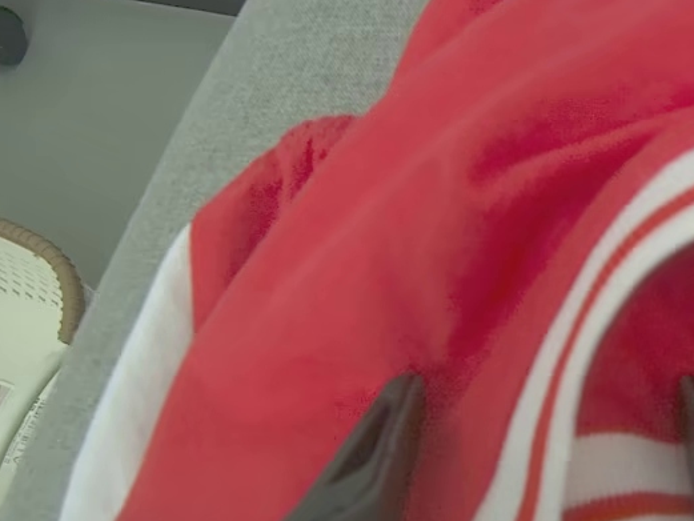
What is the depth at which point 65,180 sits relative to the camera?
69.6cm

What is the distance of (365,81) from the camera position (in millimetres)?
191

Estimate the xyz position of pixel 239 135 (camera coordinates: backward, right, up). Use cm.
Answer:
(-19.5, -2.7, 3.2)

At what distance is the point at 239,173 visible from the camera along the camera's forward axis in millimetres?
187

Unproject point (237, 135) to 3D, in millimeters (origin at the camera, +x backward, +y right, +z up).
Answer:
(-195, -27, 32)

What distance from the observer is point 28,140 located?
726mm

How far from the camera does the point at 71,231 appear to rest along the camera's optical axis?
0.671m

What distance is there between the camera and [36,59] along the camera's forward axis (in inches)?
30.08

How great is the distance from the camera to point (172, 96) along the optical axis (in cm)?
70.2

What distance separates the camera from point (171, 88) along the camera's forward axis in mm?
707

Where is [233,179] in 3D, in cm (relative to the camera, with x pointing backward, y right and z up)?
(-18.7, -2.7, 2.0)

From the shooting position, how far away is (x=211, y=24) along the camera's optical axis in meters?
0.714
